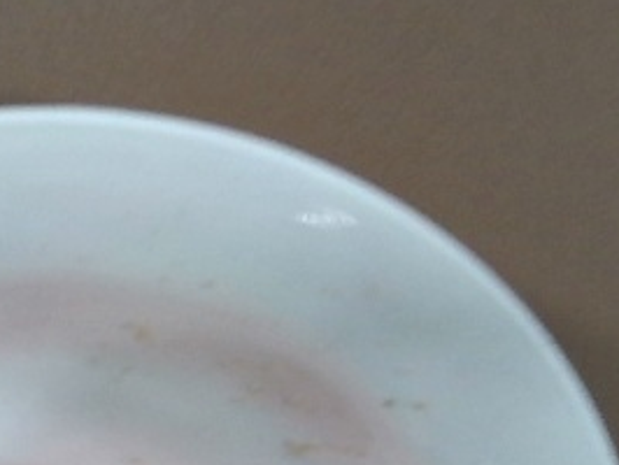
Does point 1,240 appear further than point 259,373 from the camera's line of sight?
No

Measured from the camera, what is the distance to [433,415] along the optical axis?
17.4 cm

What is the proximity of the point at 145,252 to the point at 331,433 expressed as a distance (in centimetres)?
5.4

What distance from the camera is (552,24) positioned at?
185 mm

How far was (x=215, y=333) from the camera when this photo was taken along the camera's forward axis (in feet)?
0.564

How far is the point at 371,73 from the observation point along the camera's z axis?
179mm

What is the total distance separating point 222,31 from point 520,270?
0.078 meters

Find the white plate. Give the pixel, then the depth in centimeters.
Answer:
(43,256), 15.9 centimeters

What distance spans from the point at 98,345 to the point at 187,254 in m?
0.028

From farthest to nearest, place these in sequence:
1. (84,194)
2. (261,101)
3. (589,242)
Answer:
(589,242) > (261,101) > (84,194)

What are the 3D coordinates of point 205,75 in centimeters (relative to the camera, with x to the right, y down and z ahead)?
(-2.0, -2.9, 17.3)

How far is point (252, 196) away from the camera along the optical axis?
0.503 ft

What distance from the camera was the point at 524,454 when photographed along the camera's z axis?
0.173 m

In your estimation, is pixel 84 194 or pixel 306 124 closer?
pixel 84 194

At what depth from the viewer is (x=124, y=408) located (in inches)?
6.94

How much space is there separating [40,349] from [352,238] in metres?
0.064

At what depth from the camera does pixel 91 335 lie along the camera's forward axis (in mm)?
170

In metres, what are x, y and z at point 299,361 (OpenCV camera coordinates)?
(-0.002, 0.025, 0.174)
